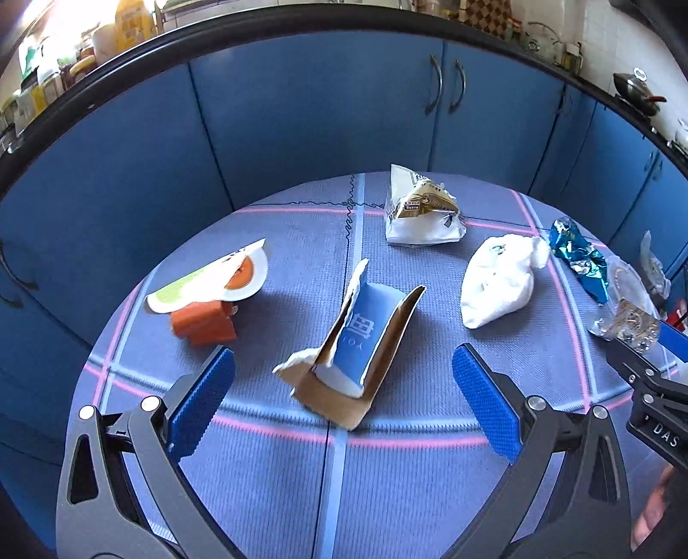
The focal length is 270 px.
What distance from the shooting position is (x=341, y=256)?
0.588ft

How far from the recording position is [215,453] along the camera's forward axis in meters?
0.103

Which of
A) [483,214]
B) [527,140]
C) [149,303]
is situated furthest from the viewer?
[527,140]

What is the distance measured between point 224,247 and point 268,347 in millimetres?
91

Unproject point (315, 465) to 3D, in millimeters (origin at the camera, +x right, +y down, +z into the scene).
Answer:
(-13, 91, 103)

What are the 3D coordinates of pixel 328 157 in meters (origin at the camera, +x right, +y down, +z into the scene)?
(-0.021, -0.169, 0.353)

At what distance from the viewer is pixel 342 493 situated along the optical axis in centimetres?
9.4

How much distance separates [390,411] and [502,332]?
8.4 centimetres

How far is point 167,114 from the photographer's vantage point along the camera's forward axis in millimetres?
194

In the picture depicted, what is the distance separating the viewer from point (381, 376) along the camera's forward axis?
0.118m

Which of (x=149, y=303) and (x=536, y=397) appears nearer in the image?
(x=536, y=397)

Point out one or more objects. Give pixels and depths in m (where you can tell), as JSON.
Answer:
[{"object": "white-and-gold wrapper", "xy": [424, 214], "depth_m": 0.175}, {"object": "round lid", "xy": [204, 284], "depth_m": 0.123}, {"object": "teal foil wrapper", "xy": [578, 254]}, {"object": "torn blue-and-brown carton", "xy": [359, 344], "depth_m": 0.139}, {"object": "crumpled white tissue", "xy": [501, 280], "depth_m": 0.139}]

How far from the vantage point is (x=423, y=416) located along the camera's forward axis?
0.380 ft

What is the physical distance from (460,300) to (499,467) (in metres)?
0.103

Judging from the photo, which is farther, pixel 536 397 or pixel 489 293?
pixel 489 293

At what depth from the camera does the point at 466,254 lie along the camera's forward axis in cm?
17.8

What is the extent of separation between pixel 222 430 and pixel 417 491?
0.338 feet

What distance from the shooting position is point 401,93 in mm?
324
